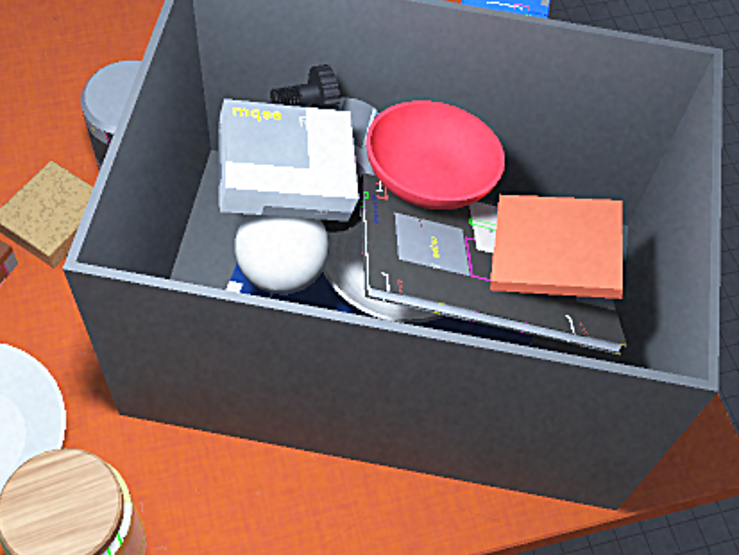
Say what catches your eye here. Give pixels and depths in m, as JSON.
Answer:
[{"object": "jar", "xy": [70, 527], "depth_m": 0.648}, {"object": "tile", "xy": [559, 246], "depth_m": 0.694}, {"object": "bolt", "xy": [314, 92], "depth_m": 0.762}]

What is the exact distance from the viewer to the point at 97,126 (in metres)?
0.797

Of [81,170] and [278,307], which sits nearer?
[278,307]

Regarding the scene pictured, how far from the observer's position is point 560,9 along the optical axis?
219.1cm

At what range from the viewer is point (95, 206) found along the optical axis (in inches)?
24.68

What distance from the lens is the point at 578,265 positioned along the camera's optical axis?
680mm

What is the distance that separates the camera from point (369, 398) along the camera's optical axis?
2.246 ft

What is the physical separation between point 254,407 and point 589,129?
33.1 centimetres

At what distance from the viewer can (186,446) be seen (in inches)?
30.94

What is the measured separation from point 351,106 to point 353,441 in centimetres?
24.9

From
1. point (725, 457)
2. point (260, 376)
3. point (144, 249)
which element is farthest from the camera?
point (725, 457)

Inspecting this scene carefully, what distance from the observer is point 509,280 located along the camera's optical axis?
67.6 centimetres

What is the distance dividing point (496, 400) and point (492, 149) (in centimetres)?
19.0

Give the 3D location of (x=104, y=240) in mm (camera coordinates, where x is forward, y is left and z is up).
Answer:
(656, 166, 23)

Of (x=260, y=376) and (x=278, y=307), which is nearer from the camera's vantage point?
(x=278, y=307)

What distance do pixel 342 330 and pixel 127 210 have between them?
18.5cm

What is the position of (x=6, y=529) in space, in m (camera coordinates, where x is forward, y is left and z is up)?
(0.646, 0.224, -0.155)

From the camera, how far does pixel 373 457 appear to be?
77.6 centimetres
